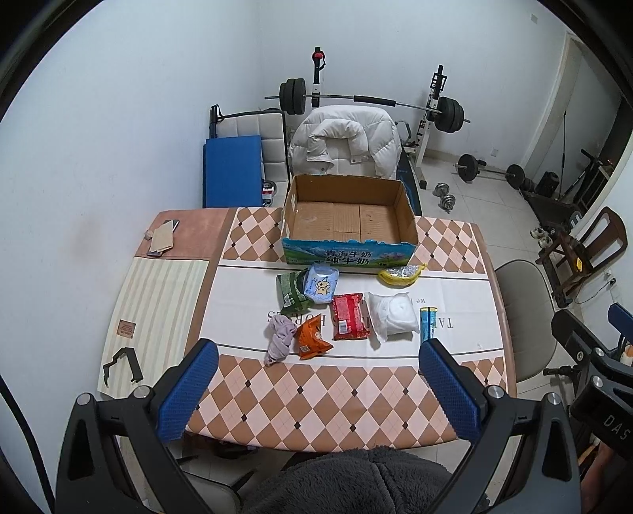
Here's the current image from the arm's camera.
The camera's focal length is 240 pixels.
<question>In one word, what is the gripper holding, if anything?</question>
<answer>Nothing</answer>
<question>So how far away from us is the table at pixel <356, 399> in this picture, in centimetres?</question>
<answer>~45.9cm</answer>
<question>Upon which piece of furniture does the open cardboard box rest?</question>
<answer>The open cardboard box rests on the table.</answer>
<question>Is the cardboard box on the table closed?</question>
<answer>No, it is not.</answer>
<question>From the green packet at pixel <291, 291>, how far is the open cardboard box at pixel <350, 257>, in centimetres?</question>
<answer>~16.6cm</answer>
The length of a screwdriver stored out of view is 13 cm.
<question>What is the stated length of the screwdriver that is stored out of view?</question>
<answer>The stated length of the screwdriver is 13 cm.</answer>
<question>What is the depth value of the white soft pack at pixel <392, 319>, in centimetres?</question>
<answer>~50.2cm</answer>
